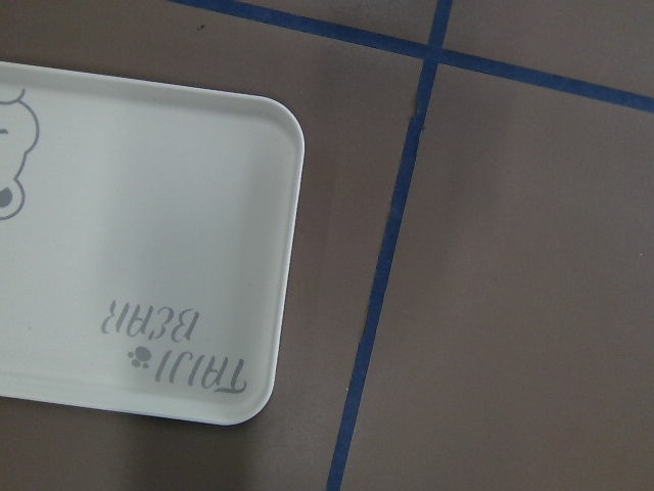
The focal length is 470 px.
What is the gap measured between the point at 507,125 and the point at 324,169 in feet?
0.43

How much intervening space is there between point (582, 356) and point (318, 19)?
30.2cm

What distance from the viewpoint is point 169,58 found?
324 millimetres

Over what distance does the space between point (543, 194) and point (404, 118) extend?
112 mm

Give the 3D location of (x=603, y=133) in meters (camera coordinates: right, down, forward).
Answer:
(0.193, -0.078, 0.331)

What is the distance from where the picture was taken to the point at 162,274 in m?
0.33

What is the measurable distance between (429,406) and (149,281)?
8.52 inches

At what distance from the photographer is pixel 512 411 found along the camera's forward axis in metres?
0.34

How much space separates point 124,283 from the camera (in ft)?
1.08

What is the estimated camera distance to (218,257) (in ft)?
1.08

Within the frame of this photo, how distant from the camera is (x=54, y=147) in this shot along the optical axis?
324mm

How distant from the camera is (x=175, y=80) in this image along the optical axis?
32.4 centimetres

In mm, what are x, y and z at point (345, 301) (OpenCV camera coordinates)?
(12, 40, 333)

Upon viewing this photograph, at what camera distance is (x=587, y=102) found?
330 millimetres

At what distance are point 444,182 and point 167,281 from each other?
0.20 meters

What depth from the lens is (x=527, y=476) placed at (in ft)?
1.12

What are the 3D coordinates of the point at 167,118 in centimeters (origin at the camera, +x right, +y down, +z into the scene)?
(-11.1, -8.6, 32.4)

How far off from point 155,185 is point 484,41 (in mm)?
249
